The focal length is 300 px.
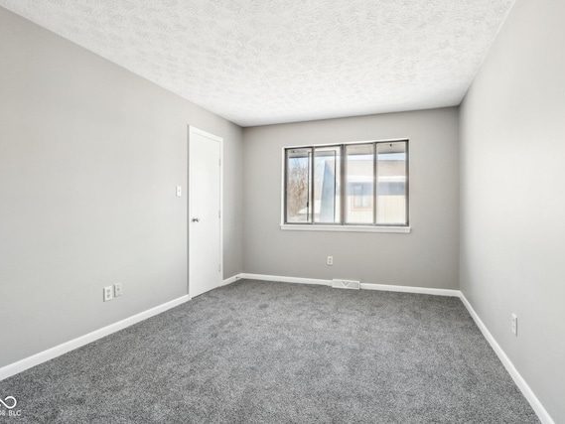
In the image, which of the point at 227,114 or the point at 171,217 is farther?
the point at 227,114

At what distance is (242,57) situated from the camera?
2676 mm

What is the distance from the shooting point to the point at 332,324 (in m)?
2.99

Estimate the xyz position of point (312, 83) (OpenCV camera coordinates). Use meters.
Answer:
(0.32, -1.36, 3.20)

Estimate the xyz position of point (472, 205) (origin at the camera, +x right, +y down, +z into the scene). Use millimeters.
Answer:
(2027, -74, 3158)

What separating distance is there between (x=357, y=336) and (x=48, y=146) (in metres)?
2.95

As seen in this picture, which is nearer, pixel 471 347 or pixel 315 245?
pixel 471 347

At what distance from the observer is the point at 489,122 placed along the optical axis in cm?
250

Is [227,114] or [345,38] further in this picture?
[227,114]

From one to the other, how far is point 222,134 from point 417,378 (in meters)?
3.78

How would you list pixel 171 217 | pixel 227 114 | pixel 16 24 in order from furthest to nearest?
1. pixel 227 114
2. pixel 171 217
3. pixel 16 24

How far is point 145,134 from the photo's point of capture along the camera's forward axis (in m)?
3.19

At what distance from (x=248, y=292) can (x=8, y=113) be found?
9.88 ft

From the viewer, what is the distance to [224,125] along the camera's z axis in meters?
4.50

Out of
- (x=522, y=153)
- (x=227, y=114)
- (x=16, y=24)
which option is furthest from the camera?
(x=227, y=114)

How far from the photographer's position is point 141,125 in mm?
3141

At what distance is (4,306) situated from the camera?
2095mm

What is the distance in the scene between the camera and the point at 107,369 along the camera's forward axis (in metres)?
2.17

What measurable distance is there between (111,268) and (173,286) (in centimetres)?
86

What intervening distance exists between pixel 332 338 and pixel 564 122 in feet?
7.19

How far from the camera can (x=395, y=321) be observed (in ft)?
9.94

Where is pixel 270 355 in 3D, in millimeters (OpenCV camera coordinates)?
(-90, 1116, 2348)

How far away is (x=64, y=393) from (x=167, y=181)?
215cm
